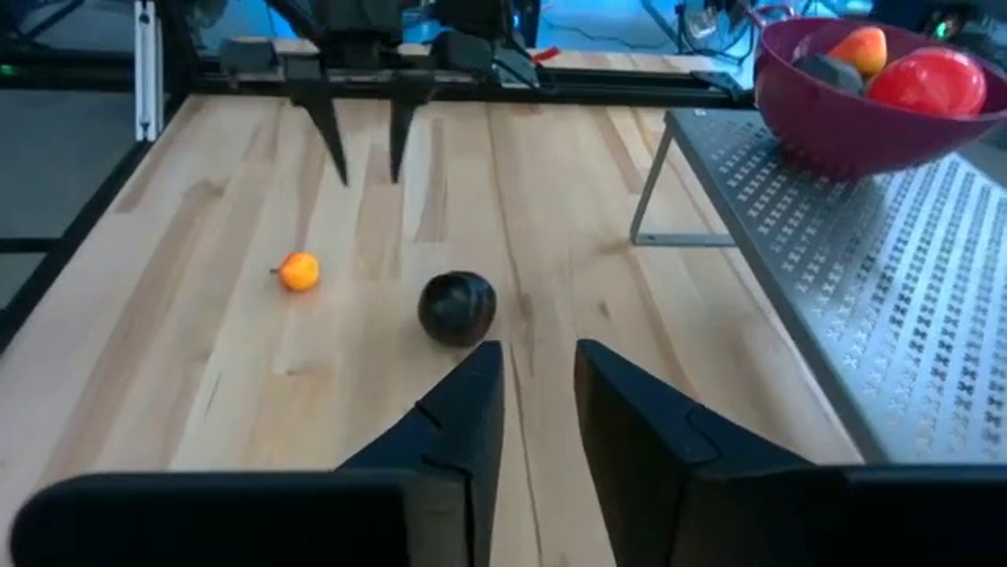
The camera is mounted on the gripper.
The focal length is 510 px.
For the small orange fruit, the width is 3.4 centimeters.
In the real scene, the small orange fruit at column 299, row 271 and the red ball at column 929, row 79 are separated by 43.9 centimeters, point to point.
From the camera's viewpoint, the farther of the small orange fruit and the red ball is the small orange fruit.
